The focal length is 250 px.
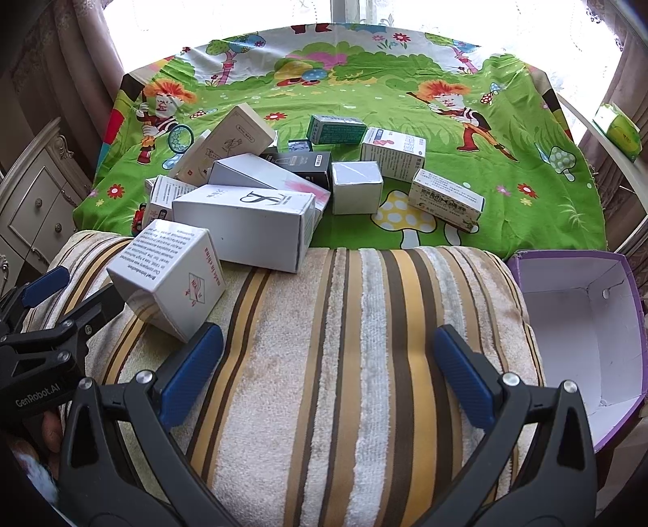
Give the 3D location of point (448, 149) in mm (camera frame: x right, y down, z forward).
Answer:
(168, -143, 298)

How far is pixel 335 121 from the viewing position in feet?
0.862

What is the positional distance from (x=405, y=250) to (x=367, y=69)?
1.633 ft

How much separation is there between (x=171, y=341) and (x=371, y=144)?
0.240 meters

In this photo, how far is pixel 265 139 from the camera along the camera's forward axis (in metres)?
0.211

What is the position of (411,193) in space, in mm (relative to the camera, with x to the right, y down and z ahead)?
(82, -57, 232)

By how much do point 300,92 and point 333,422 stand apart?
52.7 centimetres

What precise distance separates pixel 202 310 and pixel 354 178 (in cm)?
16.3

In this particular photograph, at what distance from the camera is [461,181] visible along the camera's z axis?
26.3 cm

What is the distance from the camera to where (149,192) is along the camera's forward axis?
8.30 inches

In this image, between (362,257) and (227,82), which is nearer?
(362,257)

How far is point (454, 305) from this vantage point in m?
0.114

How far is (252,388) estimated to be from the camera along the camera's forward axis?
0.267 feet

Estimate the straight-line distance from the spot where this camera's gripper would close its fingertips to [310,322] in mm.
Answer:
27

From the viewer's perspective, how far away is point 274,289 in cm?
12.2

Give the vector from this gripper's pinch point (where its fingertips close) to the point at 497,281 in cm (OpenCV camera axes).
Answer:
(10.8, -1.8, 0.3)

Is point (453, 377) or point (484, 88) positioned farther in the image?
point (484, 88)

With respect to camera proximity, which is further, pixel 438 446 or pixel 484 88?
pixel 484 88

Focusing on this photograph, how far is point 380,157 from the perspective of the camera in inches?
9.75

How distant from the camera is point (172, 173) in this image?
0.706 ft

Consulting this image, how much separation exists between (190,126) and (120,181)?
176 millimetres

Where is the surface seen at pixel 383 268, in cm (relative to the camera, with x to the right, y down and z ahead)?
(3.0, 0.9, 13.5)

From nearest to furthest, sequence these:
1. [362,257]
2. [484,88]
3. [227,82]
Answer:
[362,257] → [484,88] → [227,82]

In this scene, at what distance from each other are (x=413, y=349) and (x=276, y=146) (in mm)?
252

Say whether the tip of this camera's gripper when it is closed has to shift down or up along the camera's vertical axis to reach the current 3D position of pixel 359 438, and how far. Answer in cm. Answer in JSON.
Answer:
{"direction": "down", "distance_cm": 2.7}

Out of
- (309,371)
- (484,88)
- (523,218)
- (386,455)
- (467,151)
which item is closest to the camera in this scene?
(386,455)

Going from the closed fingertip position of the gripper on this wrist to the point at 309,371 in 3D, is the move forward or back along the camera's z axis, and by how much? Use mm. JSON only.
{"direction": "back", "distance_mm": 43}
